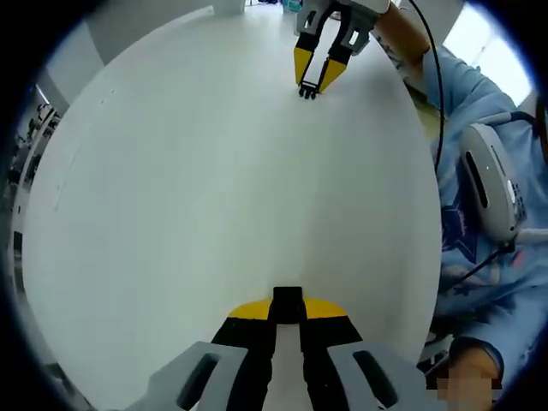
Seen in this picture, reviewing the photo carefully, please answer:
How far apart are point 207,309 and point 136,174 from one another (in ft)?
0.49

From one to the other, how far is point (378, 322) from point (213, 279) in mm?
138

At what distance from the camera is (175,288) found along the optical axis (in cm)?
11.5

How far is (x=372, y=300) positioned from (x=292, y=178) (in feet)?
0.40

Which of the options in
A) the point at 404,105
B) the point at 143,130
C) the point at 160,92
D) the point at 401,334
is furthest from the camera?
the point at 404,105

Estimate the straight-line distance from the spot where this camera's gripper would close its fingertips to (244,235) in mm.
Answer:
45

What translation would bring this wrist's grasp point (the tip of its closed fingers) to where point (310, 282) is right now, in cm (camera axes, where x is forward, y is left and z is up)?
(0.0, -2.2, 0.2)

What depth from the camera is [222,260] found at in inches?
4.90

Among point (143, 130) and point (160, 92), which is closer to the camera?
point (143, 130)

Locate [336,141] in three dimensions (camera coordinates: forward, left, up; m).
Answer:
(0.160, -0.052, 0.072)

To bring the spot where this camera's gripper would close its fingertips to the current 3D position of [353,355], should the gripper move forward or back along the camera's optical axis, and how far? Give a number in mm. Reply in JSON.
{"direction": "back", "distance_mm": 79}

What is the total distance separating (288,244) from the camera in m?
0.13

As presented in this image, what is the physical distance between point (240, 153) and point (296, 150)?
0.05m

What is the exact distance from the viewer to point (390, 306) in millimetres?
122

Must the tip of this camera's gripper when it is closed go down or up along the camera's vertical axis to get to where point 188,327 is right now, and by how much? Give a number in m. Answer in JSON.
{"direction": "down", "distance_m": 0.036}

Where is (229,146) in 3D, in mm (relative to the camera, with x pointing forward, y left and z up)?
(150, 48, 62)

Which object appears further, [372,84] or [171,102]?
[372,84]

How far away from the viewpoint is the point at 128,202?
129 mm

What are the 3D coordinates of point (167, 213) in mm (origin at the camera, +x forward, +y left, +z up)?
(130, 97, 2)

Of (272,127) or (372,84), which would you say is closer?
(272,127)

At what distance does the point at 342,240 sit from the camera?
0.14 metres

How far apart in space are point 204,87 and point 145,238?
192 mm

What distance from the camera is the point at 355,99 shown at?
0.18m

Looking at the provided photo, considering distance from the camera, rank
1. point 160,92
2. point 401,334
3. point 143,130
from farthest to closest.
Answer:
point 160,92 > point 143,130 > point 401,334

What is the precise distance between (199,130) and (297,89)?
12.4 centimetres

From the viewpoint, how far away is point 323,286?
0.408ft

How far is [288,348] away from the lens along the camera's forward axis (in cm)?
10.9
